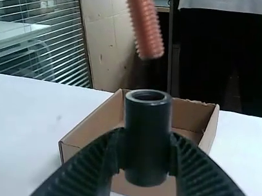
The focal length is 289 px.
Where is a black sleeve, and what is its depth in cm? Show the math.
Pixel: (147, 127)
Edges: (145, 186), (149, 89)
Size in the image = √((149 − 145)² + (186 − 89)²) = 97 px
Actual size ≈ 4.6 cm
Depth = focal length × actual size ÷ size in the image = 289 × 4.6 ÷ 97 = 13.7 cm
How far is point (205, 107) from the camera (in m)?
0.407
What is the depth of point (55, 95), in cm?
55.4
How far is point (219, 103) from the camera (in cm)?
104.7
